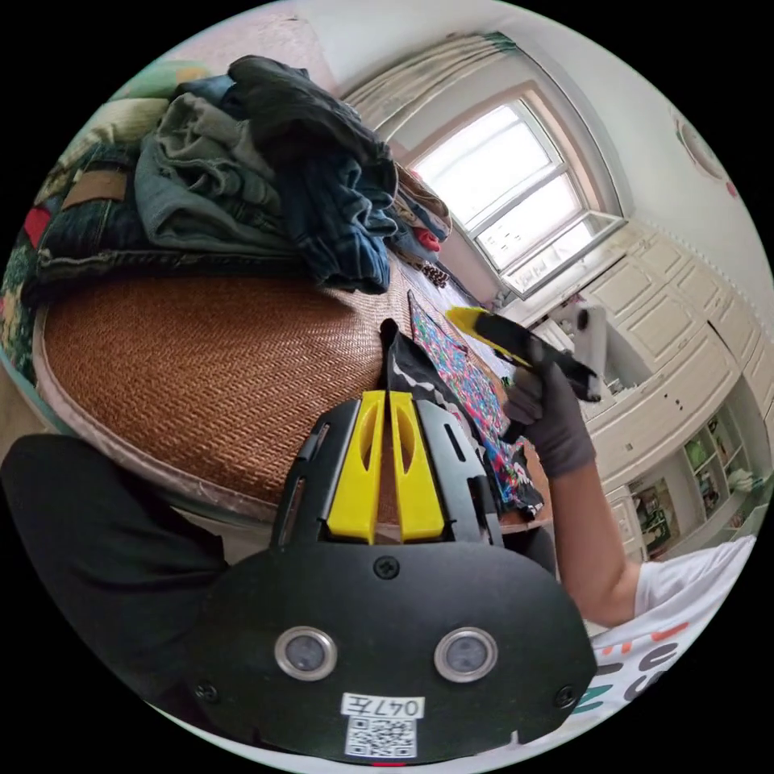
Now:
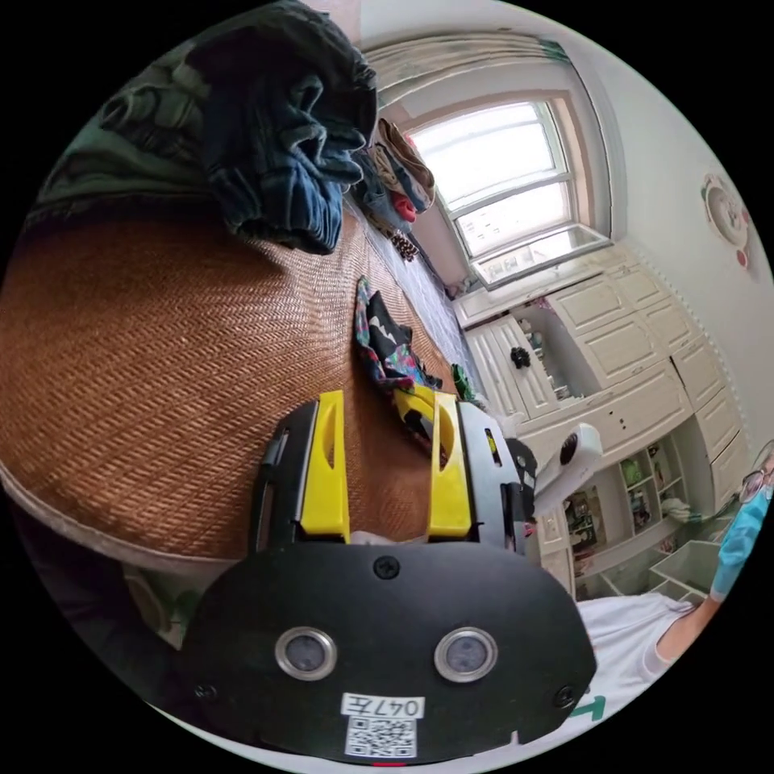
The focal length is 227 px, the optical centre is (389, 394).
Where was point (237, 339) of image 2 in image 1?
[339, 357]
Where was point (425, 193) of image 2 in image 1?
[443, 222]
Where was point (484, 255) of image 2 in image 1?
[511, 265]
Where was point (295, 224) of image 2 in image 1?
[364, 274]
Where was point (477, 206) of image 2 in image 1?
[493, 220]
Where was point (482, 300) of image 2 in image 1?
[519, 310]
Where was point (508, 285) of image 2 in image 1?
[541, 290]
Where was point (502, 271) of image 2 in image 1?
[533, 277]
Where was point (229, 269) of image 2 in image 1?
[320, 311]
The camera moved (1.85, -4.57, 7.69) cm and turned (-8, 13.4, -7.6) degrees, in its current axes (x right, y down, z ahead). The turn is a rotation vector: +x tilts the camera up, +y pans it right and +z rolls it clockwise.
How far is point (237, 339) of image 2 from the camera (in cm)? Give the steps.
Same point in image 1: (339, 357)
Lens distortion: too large to triangulate
Depth ≈ 17.2 cm
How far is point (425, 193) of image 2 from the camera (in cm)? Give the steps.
Same point in image 1: (443, 222)
Lens distortion: too large to triangulate
Depth ≈ 88.9 cm
